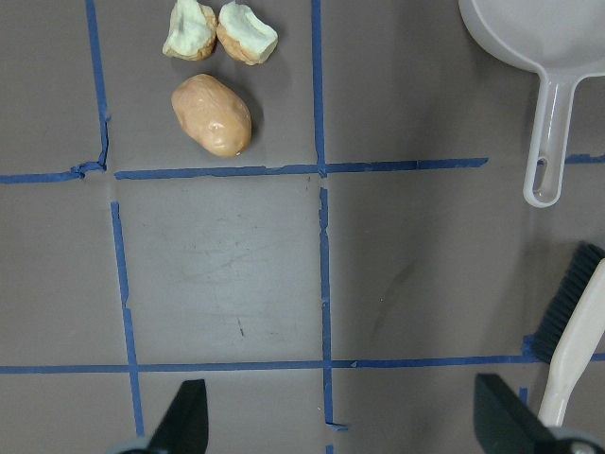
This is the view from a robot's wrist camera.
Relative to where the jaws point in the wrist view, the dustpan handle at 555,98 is 150 mm up.
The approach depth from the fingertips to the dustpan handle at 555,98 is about 270 mm.
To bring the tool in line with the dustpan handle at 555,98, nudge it right.
